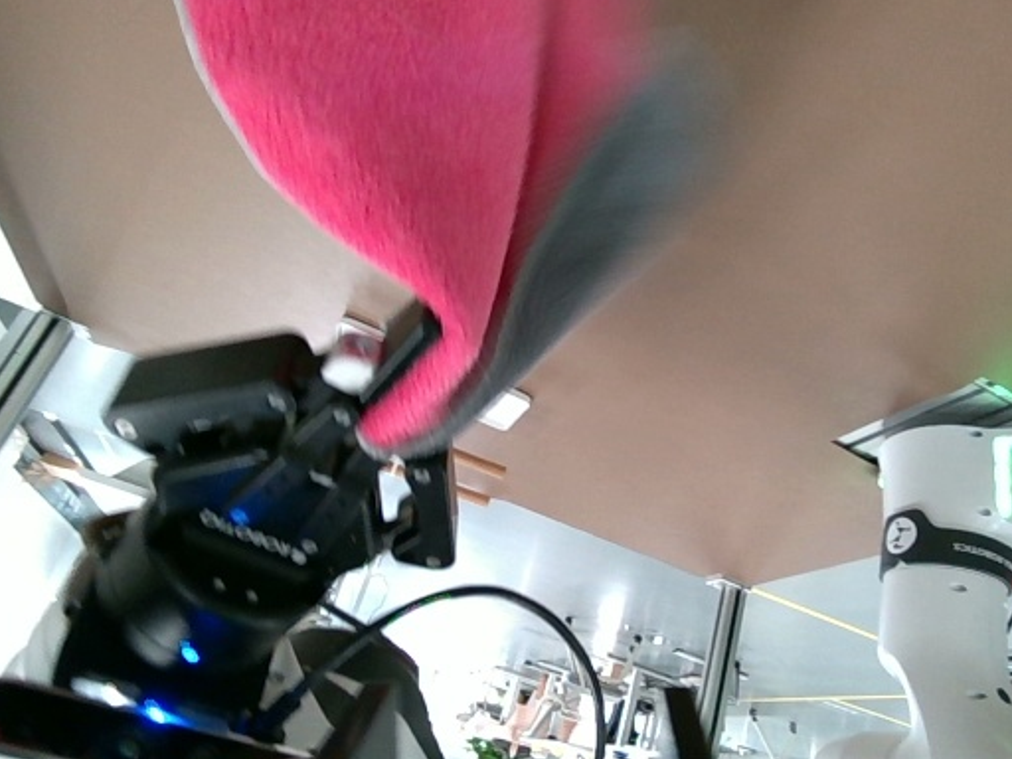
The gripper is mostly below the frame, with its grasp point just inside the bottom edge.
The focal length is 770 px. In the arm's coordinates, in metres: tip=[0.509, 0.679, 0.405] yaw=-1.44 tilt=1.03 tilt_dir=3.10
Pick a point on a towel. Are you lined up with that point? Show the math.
Towel: pixel (388, 159)
Spot straight below the gripper: (690, 146)
Error right in the picture ≈ -0.072 m
Error up in the picture ≈ 0.031 m
Picture right, in the arm's axes = (cos(yaw), sin(yaw)) = (cos(-1.44), sin(-1.44)) = (0.130, -0.991)
Picture up, in the arm's axes = (-sin(yaw), cos(yaw)) = (0.991, 0.130)
Move = error right * picture right + error up * picture up = -0.072 * (0.130, -0.991) + 0.031 * (0.991, 0.130) = (0.021, 0.075) m
Goal = tip + move = (0.509, 0.679) + (0.021, 0.075) = (0.530, 0.754) m
Distance to move = sqrt(0.021^2 + 0.075^2) = 0.078 m
Lined up (within 0.02 m)? 0.078 >= 0.02, so no
